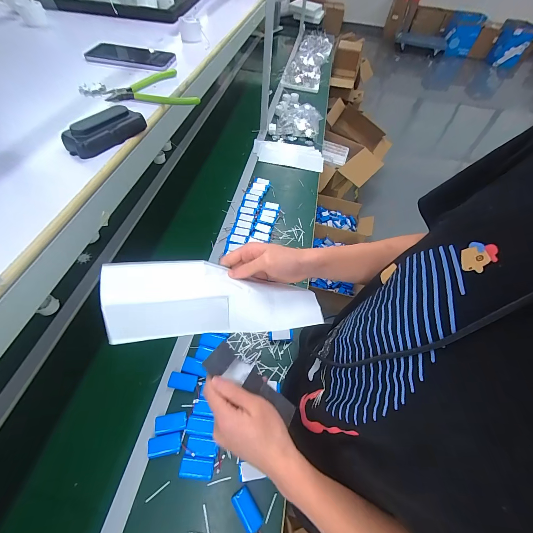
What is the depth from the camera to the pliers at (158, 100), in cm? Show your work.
Edge pixels: (105, 98), (200, 100)
Physical span parallel to the image plane ≈ 16.3 cm
Span in the image = √((200 - 105)² + (100 - 98)²) = 95 px
Focal length ≈ 260 px
Depth = focal length · physical span / span in the image = 260 · 16.3 / 95 = 44.6 cm
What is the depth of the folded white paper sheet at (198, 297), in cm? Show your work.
Edge pixels: (101, 311), (313, 293)
Physical span parallel to the image plane ≈ 29.8 cm
Span in the image = √((313 - 101)² + (311 - 293)²) = 213 px
Depth = focal length · physical span / span in the image = 260 · 29.8 / 213 = 36.4 cm
